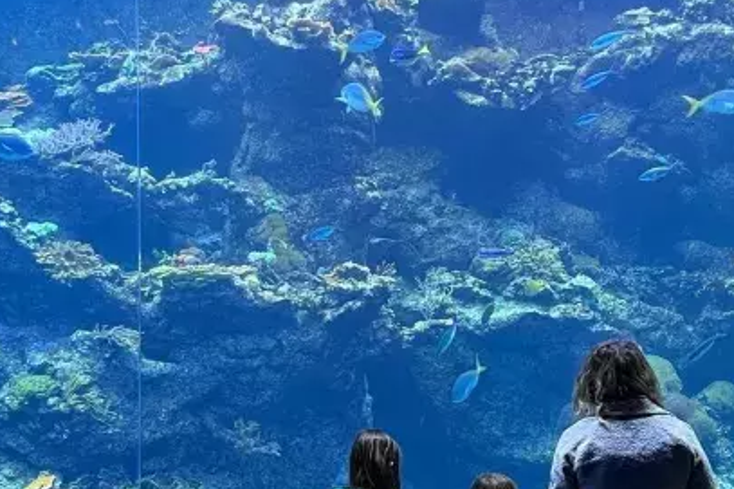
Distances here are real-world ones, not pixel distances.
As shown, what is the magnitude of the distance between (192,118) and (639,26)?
7.24m

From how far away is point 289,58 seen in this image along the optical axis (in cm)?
1360

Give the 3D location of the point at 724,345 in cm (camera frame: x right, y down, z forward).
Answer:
(560, 163, 1493)

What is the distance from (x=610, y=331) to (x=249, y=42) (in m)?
6.73

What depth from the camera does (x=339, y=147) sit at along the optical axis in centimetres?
1412

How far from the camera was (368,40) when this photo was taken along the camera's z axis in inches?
432

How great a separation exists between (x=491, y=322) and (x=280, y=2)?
577 cm

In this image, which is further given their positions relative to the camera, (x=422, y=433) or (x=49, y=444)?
(x=422, y=433)

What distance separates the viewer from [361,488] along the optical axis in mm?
2629

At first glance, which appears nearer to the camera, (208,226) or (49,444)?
(49,444)

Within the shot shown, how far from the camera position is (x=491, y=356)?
13412mm

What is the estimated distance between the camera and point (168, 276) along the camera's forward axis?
11.7 m

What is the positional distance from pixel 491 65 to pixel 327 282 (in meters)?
4.96

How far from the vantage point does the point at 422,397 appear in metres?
13.6

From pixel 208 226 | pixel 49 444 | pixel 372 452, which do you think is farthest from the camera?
pixel 208 226

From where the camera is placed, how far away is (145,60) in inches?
584

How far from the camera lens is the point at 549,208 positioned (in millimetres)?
15499

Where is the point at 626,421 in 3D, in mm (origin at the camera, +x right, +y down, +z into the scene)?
(699, 484, 2521)

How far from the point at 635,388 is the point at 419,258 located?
10955mm

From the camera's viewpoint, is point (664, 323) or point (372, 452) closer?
point (372, 452)

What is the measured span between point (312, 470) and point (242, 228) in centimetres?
370

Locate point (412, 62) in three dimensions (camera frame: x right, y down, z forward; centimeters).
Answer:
(64, -269, 1403)

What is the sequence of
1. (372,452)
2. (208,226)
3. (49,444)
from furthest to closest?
(208,226) > (49,444) > (372,452)
